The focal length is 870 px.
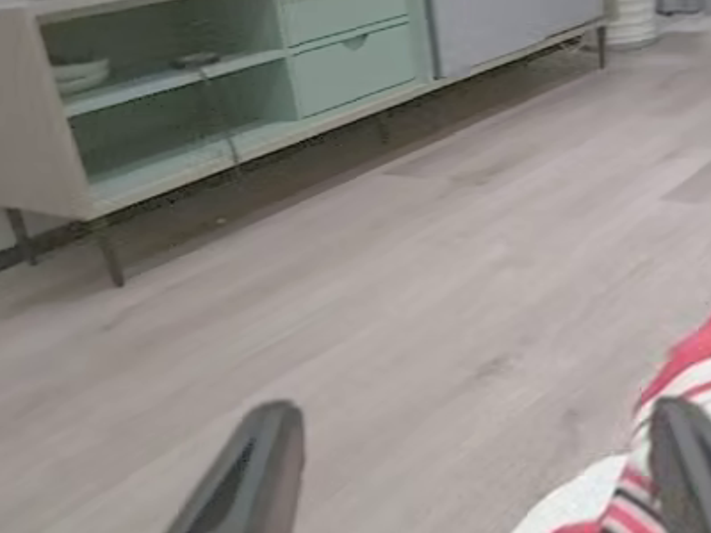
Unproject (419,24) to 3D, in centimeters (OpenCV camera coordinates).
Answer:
(16.4, -59.0, 220.9)

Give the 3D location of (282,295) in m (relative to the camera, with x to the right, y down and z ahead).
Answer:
(-0.122, 0.052, 1.544)

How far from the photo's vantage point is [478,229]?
1.68 m

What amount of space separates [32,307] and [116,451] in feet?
2.08

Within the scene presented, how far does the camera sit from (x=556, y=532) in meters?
0.27

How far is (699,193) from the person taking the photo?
65.37 inches

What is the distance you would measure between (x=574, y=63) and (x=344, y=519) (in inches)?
96.51

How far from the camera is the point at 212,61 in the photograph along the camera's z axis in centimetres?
189.3

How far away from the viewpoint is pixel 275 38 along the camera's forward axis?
1919 millimetres

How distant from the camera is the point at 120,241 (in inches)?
77.46

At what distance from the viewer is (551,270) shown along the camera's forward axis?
4.712 feet

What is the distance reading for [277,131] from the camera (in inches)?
76.69

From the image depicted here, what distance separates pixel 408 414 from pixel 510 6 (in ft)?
5.44

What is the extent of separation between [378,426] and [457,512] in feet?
0.69

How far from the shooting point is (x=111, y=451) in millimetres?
1143

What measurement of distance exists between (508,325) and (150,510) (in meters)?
0.56

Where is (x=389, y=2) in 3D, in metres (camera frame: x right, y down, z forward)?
(0.086, -0.611, 2.116)

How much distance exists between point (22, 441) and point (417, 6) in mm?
1434
